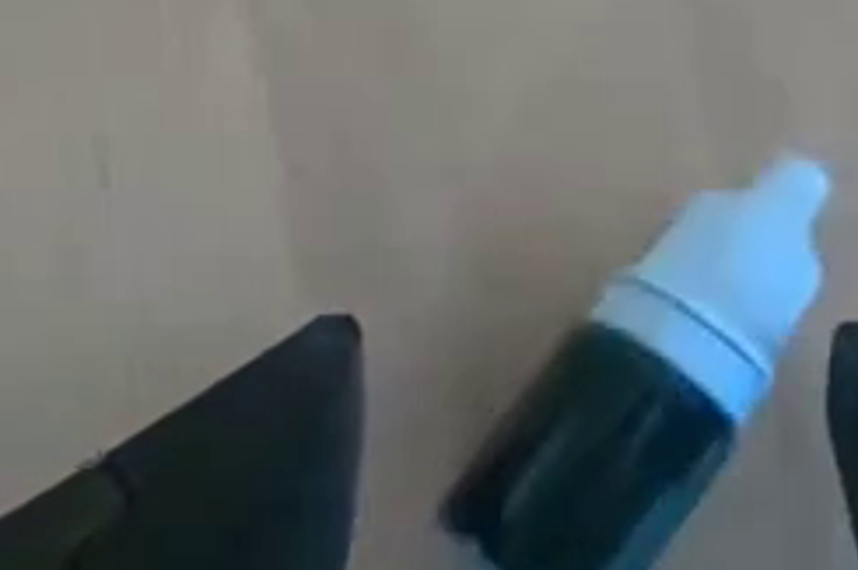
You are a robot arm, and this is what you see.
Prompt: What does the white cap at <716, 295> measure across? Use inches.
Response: about 0.6 inches

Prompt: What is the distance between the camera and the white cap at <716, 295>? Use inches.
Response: about 4.0 inches

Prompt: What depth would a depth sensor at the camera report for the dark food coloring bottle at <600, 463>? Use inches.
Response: about 3.9 inches

